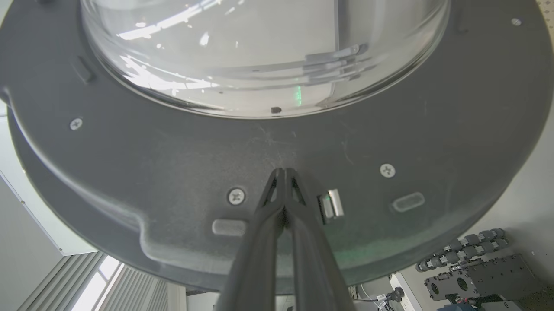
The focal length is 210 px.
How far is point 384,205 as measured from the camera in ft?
0.372

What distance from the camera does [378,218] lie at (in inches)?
4.39
